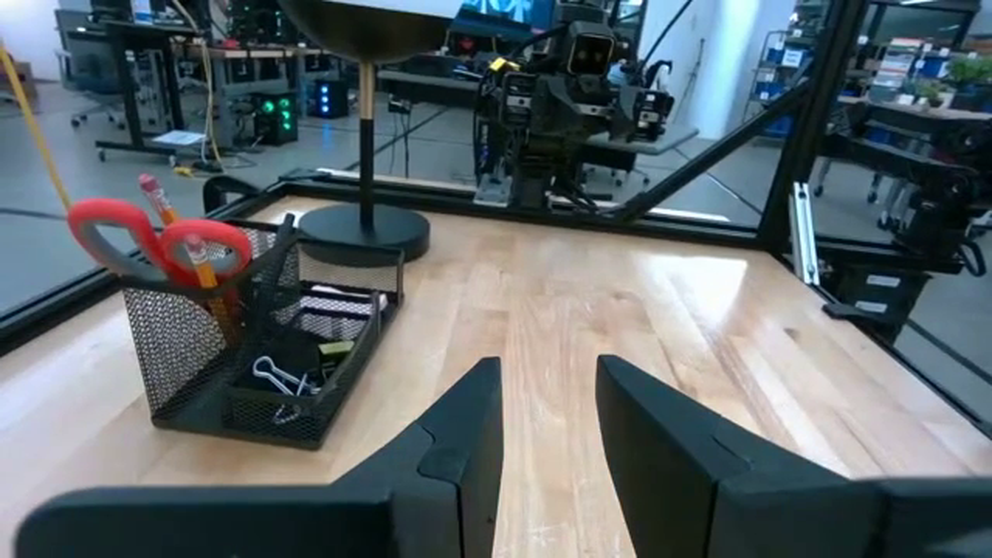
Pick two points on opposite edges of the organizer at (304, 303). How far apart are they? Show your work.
Physical size ≈ 15.8 cm
Opposite edges: (127, 313), (376, 349)
Apparent size = √((376 − 127)² + (349 − 313)²) = 252 px
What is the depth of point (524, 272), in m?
0.577
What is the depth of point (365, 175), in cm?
57.4
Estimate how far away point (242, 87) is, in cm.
425.2
